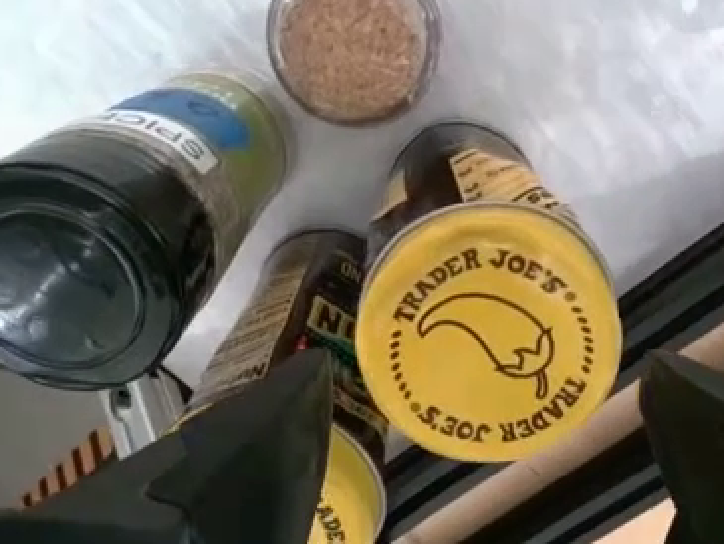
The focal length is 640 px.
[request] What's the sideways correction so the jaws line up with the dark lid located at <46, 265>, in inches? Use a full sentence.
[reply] Measured left/right from the fingertips, the dark lid located at <46, 265> sits 3.0 inches left.
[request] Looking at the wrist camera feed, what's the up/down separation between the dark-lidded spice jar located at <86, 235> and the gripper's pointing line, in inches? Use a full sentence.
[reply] In the tool frame, the up-or-down offset from the tool line to the dark-lidded spice jar located at <86, 235> is 0.9 inches up.
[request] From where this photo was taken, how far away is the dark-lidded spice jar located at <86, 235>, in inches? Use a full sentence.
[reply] From where the picture was taken, the dark-lidded spice jar located at <86, 235> is about 4.1 inches away.
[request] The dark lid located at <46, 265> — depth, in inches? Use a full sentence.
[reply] The dark lid located at <46, 265> sits 4.2 inches from the camera.
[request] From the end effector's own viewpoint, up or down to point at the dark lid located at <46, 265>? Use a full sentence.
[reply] Aiming the end effector at the dark lid located at <46, 265> requires, in the camera image, a move up.
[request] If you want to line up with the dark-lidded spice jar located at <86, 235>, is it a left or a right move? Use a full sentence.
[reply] Aligning the TCP with the dark-lidded spice jar located at <86, 235> requires a shift to the left.
